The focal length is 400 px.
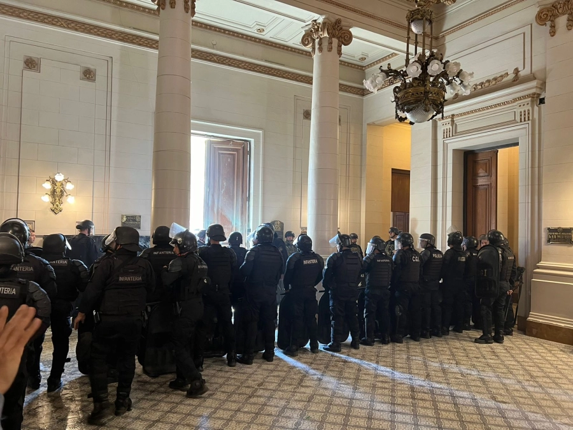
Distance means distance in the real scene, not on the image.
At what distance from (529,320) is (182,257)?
20.9 ft

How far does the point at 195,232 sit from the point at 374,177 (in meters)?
6.65

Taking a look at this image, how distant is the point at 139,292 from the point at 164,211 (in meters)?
2.99

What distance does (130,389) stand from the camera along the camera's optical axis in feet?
12.9

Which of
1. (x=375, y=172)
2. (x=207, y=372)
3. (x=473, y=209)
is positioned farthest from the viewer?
(x=375, y=172)

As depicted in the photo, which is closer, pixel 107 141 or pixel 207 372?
pixel 207 372

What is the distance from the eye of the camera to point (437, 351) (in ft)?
20.0

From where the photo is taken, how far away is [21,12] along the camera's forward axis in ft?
28.3

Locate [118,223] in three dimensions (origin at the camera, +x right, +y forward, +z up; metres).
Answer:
(-3.98, 9.55, -0.21)

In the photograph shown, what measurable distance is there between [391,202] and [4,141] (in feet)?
36.2

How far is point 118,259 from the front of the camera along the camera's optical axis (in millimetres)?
3859

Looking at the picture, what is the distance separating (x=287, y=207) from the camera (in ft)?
39.0

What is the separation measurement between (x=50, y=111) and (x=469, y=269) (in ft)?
30.4

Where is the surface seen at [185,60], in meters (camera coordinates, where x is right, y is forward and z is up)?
(-1.76, 7.02, 2.69)

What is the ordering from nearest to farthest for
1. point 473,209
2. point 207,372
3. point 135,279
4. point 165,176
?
point 135,279 → point 207,372 → point 165,176 → point 473,209

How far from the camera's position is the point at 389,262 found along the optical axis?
250 inches

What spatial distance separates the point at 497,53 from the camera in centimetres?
902

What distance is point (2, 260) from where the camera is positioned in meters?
3.07

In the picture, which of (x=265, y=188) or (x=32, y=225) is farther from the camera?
(x=265, y=188)

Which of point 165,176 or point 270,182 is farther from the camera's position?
point 270,182

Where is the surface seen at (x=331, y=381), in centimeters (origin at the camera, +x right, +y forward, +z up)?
(53, 480, -198)

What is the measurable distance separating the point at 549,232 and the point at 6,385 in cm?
818

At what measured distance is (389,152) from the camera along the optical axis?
1405 cm
